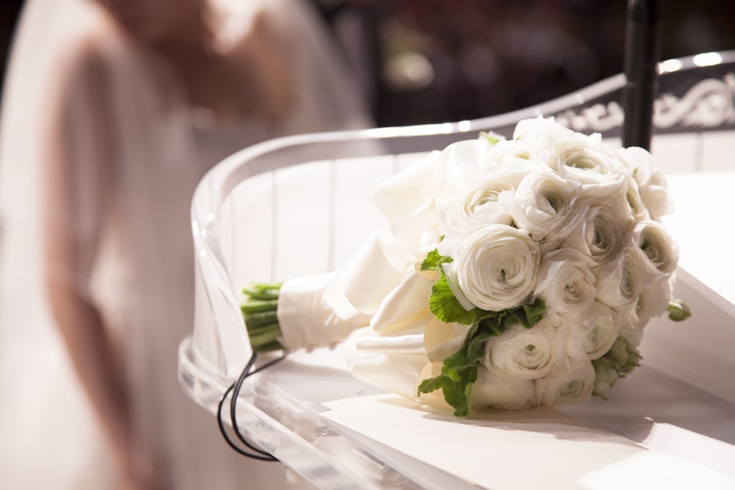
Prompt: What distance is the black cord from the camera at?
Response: 0.686 m.

